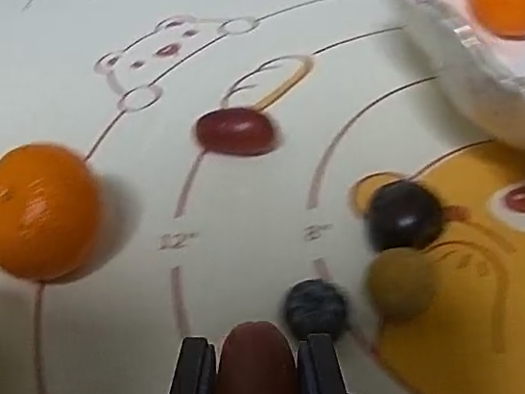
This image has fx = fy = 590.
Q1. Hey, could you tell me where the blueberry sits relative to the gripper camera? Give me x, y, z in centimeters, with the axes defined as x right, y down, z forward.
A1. (1.8, 3.2, 17.4)

